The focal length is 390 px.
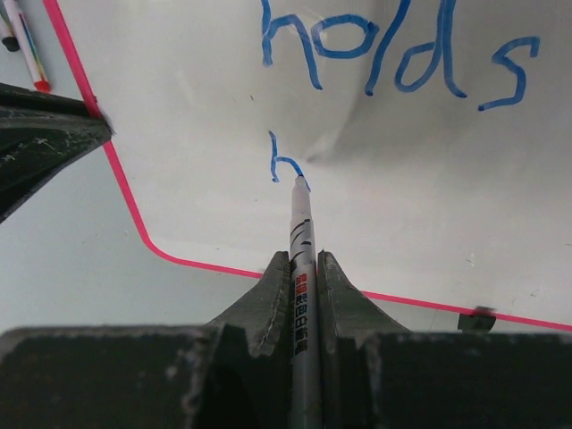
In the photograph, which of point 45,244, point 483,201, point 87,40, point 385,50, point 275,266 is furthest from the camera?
point 45,244

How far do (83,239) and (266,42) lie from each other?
0.809ft

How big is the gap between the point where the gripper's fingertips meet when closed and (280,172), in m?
0.07

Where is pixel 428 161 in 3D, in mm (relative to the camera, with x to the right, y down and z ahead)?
(69, -25, 181)

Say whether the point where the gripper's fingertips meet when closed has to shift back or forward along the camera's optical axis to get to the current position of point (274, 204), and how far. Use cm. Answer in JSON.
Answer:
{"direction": "forward", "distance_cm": 7.4}

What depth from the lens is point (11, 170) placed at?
18.0cm

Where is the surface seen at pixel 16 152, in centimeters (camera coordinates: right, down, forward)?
(-11.8, -2.7, 17.5)

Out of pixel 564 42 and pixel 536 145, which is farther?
pixel 536 145

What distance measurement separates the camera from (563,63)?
0.14 m

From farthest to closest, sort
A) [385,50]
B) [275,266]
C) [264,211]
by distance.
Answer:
[264,211] > [385,50] > [275,266]

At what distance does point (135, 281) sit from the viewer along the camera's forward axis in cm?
31.7

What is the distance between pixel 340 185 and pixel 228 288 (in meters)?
0.15

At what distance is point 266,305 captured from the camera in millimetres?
91

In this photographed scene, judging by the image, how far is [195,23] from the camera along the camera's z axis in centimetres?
15.3

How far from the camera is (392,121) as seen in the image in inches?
6.60

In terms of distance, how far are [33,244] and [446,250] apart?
320mm

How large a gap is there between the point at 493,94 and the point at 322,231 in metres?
0.12

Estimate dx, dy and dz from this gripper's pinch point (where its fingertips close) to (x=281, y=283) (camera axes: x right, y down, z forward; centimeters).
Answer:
(-0.9, 0.1, -4.4)

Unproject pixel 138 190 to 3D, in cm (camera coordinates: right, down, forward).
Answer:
(-8.8, -1.4, 23.6)

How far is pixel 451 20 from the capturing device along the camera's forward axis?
0.437 feet

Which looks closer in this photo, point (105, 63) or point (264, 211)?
point (105, 63)

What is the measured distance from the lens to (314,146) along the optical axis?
0.612ft

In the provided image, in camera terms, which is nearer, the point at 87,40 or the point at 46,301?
the point at 87,40

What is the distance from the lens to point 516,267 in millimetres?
226

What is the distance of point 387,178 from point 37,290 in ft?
0.98

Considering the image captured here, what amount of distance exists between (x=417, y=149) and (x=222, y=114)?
93mm

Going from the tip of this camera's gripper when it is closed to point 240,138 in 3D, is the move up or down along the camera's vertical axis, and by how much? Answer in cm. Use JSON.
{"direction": "up", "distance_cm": 5.5}
